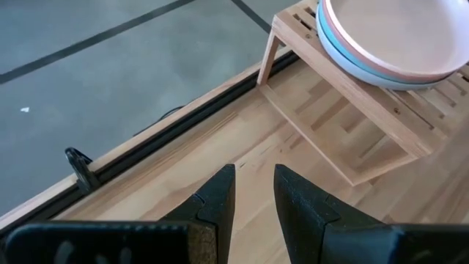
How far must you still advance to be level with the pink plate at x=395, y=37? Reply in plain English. Moving straight along its axis, the tool tip reaches the level of the pink plate at x=395, y=37 after 0.215m.
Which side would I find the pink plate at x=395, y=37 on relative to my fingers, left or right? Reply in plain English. Horizontally, the pink plate at x=395, y=37 is offset from the gripper to the right.
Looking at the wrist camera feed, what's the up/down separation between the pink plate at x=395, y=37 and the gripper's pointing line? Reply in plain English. According to the wrist camera, the pink plate at x=395, y=37 sits relative to the claw's center line at 0.069m up.
